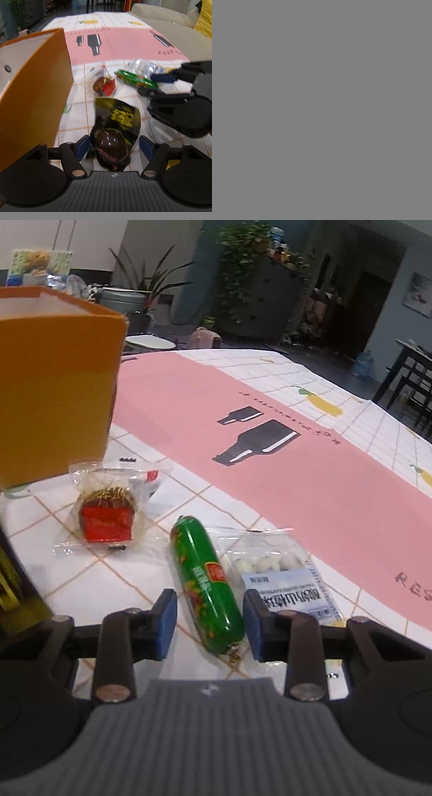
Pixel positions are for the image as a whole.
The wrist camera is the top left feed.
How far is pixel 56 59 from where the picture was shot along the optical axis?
159 millimetres

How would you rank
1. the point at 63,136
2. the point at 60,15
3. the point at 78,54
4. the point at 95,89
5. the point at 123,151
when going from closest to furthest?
the point at 123,151, the point at 63,136, the point at 95,89, the point at 78,54, the point at 60,15

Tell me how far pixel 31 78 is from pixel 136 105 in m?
0.169

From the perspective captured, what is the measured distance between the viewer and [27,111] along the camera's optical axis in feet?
0.345

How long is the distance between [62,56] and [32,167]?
0.552 ft

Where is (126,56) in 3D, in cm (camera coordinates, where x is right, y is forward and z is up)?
(5.4, 30.4, 13.2)

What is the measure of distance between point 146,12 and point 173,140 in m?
0.958

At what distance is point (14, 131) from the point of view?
0.277 feet

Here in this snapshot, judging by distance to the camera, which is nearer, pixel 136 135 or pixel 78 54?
pixel 136 135

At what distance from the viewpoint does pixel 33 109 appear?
0.116 metres

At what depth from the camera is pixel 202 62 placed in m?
0.132

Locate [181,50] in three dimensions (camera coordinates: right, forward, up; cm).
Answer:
(27.5, 35.7, 20.9)

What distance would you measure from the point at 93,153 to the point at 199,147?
0.589 feet

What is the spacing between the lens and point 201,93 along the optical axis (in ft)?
0.345

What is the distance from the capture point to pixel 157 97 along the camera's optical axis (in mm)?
148

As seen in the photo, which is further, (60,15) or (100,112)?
(60,15)

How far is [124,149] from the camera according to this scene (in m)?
0.131

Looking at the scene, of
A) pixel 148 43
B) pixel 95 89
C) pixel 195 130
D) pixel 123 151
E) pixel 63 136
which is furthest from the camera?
pixel 148 43

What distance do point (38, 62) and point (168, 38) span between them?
1.693 ft

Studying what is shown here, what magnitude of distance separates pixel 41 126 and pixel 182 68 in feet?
0.722

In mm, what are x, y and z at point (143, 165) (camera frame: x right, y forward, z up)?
(51, 148, -82)

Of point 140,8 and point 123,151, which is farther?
point 140,8

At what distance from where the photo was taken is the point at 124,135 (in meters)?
0.139
